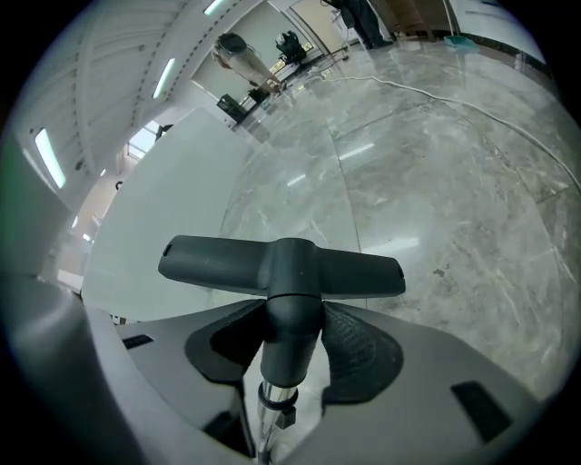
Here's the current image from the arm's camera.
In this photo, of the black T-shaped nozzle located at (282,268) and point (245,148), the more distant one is point (245,148).
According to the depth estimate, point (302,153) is 49 cm from the camera.
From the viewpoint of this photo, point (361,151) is 32 cm away.
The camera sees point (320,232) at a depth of 32 cm.
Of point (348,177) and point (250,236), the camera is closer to point (348,177).
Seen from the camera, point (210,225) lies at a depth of 69 cm.
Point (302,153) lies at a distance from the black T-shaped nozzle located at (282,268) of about 52 cm.
